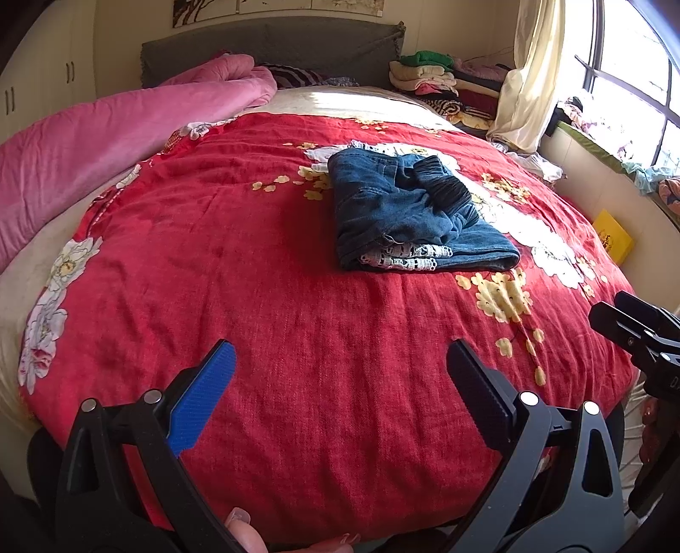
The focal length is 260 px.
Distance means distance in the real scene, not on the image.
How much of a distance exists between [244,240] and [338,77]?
1.900m

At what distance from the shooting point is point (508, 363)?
0.168m

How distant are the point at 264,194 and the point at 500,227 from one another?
11.86 inches

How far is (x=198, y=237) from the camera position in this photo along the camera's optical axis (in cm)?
23.8

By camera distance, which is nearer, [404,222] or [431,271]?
[404,222]

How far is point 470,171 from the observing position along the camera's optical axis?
438 mm

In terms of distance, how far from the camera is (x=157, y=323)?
0.164 m

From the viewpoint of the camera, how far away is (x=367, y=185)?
0.712 feet

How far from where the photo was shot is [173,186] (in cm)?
29.8

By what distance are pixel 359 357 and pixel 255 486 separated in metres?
0.111

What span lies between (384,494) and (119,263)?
0.297m

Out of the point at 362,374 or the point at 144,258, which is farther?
the point at 144,258

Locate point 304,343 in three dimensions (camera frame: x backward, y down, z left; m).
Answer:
(-0.172, 0.049, 0.024)

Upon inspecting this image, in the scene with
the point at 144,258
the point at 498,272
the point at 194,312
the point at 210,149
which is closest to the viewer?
the point at 194,312

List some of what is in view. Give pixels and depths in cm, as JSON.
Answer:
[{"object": "pants", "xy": [407, 212], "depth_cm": 19.7}]

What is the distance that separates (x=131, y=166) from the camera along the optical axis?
42.7 centimetres

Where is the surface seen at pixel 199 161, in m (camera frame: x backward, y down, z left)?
(-0.324, -0.162, 0.208)

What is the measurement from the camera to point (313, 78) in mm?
1399
